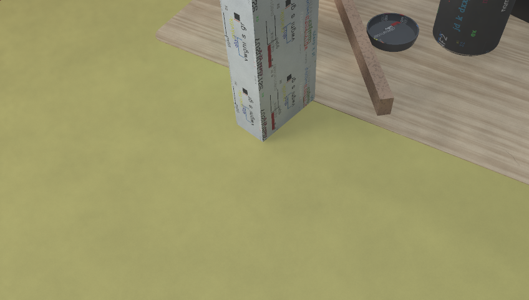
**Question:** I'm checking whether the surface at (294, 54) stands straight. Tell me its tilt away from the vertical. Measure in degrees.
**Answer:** Around 0 degrees.

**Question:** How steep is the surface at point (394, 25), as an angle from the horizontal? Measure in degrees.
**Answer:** Around 0 degrees.

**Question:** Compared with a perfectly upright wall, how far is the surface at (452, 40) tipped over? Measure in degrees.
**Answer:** Around 0 degrees.

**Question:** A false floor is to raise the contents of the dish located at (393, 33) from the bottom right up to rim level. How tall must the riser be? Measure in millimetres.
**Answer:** Around 8 millimetres.

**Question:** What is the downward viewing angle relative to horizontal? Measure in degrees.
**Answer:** Around 51 degrees.

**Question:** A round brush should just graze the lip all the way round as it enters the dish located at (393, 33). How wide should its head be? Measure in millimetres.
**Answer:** Around 50 millimetres.

